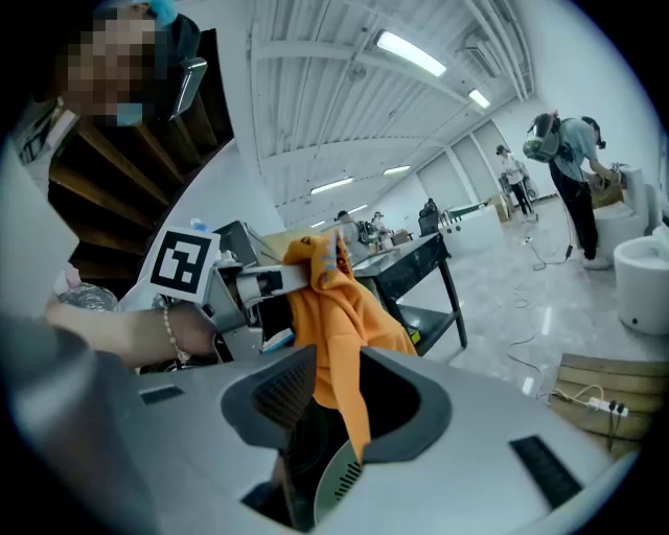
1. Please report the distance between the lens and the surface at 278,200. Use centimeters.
346.5 centimeters
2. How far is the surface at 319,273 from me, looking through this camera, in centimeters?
16.2 centimeters
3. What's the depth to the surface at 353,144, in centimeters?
268.3 centimeters
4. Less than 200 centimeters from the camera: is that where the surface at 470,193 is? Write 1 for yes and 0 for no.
0
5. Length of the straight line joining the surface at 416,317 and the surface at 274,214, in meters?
2.103 meters
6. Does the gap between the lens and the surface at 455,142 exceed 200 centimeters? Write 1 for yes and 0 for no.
1
